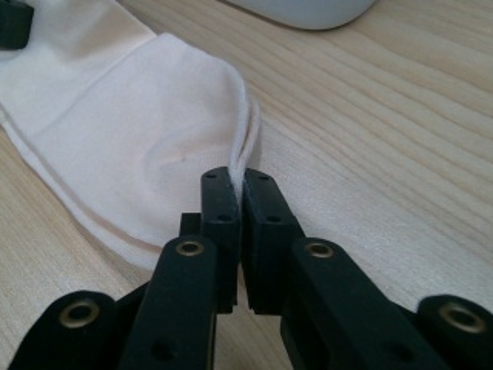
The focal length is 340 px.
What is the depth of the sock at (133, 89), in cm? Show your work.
True size: about 8.5 cm
Edges: (38, 174), (185, 43)
Size in pixels = sqrt((185 - 38)^2 + (174 - 43)^2) = 197 px
Depth = focal length * true size / size in pixels = 340 * 8.5 / 197 = 14.7 cm
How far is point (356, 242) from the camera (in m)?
0.112
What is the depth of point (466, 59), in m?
0.140
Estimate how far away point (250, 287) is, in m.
0.078
